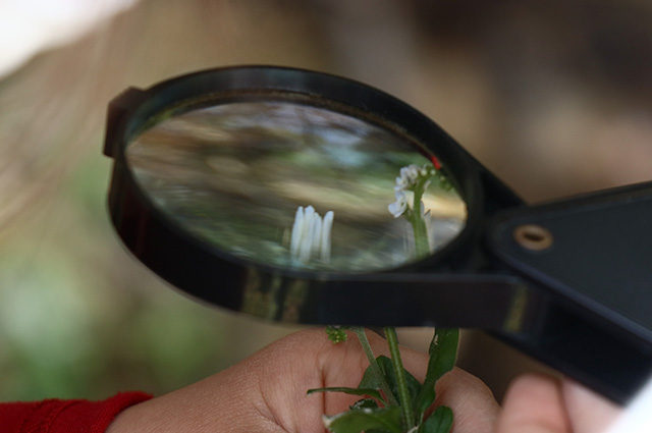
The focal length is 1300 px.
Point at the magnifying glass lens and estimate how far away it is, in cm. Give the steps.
Location: (297, 185)
Endpoints: (126, 152), (466, 216)
Span in the image = sqrt((466 - 126)^2 + (216 - 152)^2) = 346 px
True span ≈ 5.2 cm
Depth = focal length * true span / span in the image = 1300 * 5.2 / 346 = 19.5 cm
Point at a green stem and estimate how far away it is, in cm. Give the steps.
Location: (400, 378)
Endpoints: (389, 327), (411, 427)
Span in the image = sqrt((411 - 389)^2 + (427 - 327)^2) = 102 px
True span ≈ 1.6 cm
Depth = focal length * true span / span in the image = 1300 * 1.6 / 102 = 20.4 cm
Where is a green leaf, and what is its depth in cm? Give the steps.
Location: (438, 364)
Endpoints: (421, 410), (451, 329)
Span in the image = sqrt((451 - 421)^2 + (410 - 329)^2) = 86 px
True span ≈ 1.3 cm
Depth = focal length * true span / span in the image = 1300 * 1.3 / 86 = 19.7 cm
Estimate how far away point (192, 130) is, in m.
0.20
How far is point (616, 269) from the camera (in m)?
0.17
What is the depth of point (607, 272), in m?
0.17
